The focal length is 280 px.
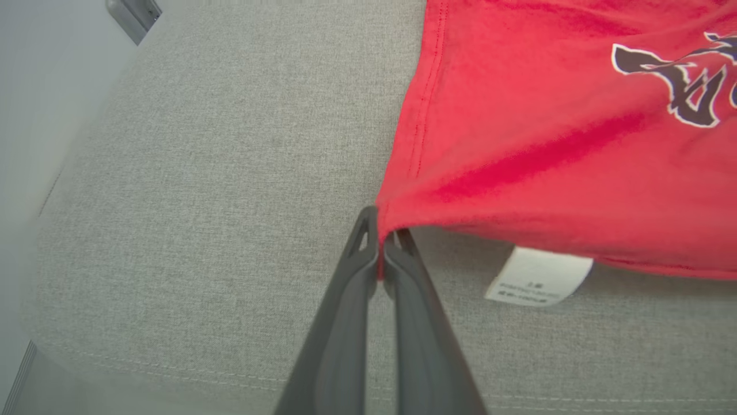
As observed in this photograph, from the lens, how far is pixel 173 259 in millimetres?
180

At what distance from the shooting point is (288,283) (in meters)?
0.169

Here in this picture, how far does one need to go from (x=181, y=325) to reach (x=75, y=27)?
68.4 cm

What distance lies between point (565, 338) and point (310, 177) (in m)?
0.176

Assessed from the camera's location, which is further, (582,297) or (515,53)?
(515,53)

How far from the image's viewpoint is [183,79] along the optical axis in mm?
243

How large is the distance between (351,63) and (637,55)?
21.5cm

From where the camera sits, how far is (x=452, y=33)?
226 mm

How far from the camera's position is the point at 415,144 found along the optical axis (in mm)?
180

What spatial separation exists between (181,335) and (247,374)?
48 mm

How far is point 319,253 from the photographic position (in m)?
0.172

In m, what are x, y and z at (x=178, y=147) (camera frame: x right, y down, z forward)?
(-0.144, -0.039, 0.211)

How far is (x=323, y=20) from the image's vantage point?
0.833 feet

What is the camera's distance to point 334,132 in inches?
7.84

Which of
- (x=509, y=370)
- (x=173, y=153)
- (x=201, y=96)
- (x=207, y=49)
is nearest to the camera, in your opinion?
(x=509, y=370)

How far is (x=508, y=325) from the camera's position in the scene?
0.505 feet

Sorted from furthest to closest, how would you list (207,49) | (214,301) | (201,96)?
(207,49) → (201,96) → (214,301)

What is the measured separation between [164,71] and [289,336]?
26.2 centimetres

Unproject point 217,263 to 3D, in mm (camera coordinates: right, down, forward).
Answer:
(-95, 41, 177)

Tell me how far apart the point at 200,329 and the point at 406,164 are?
16.2 centimetres

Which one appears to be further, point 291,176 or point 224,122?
point 224,122

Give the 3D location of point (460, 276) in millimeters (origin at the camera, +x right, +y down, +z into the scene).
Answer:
(53, 45, 162)
